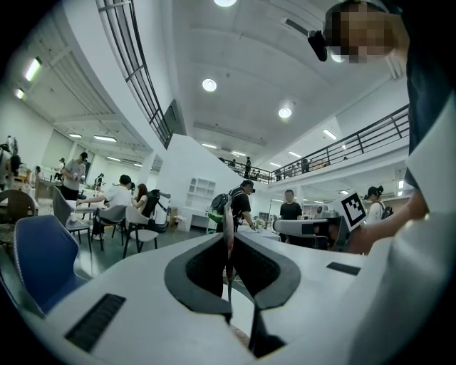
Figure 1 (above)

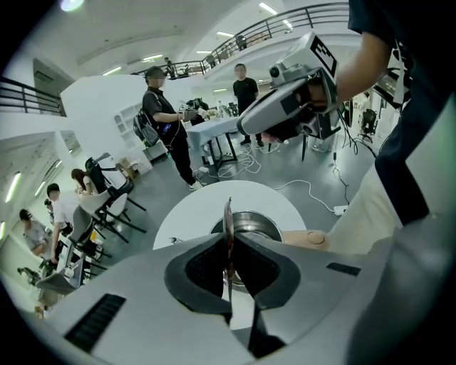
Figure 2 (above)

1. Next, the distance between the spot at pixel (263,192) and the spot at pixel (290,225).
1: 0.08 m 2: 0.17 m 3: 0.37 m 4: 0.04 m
2
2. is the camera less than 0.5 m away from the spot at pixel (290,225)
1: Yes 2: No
1
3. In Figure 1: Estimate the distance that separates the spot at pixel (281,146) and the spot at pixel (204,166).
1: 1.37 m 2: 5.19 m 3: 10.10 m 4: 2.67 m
2
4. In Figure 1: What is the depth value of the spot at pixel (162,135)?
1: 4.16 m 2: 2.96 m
1
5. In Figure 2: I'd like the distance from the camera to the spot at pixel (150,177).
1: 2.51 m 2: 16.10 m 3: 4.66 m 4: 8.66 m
1
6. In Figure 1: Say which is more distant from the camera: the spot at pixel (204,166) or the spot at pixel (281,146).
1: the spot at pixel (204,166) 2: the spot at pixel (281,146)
2
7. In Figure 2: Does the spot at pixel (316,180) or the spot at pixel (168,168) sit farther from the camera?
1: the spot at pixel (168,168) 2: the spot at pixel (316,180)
1
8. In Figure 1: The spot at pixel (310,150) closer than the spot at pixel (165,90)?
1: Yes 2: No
2
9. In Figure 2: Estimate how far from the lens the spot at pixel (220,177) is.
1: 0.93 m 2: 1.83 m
2
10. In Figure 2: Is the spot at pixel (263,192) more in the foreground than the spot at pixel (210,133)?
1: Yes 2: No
1
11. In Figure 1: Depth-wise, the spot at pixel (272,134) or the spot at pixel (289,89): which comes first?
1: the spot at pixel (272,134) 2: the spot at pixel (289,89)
2
